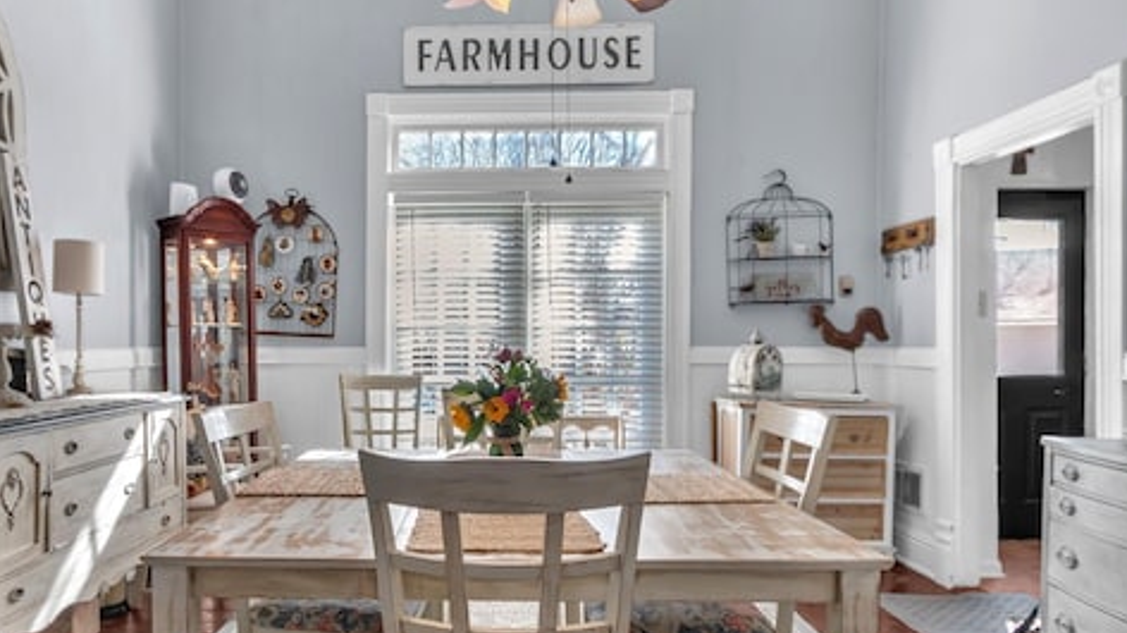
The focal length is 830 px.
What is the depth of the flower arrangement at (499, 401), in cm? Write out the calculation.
Edges: (462, 443), (546, 367)
Real size: about 29.9 cm
Size in the image = sqrt((546 - 462)^2 + (443 - 367)^2) = 113 px
Depth = focal length * real size / size in the image = 830 * 29.9 / 113 = 219.6 cm
